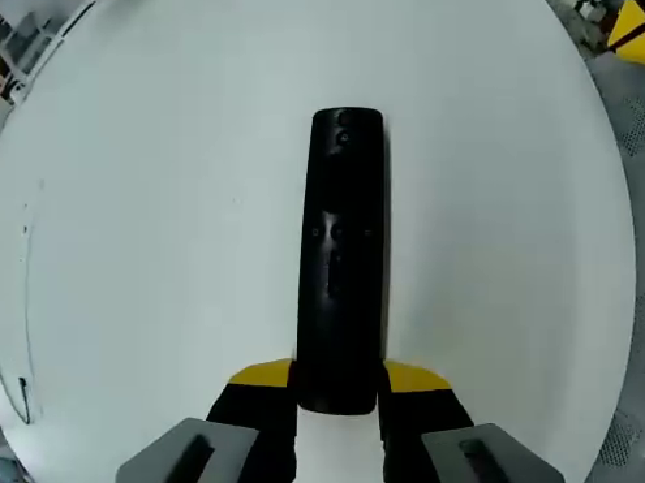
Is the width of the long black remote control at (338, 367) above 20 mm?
Yes.
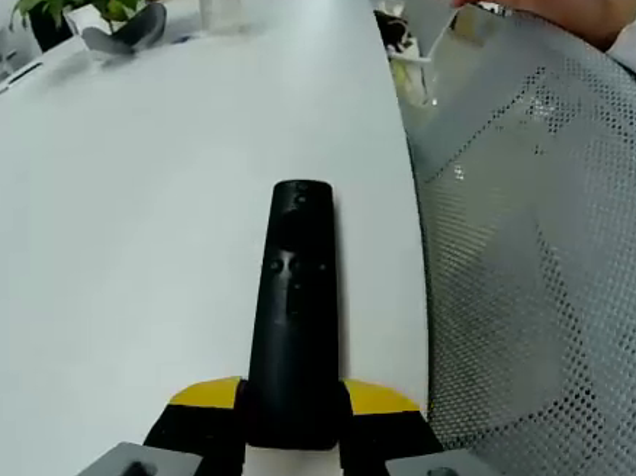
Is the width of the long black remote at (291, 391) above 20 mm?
Yes.
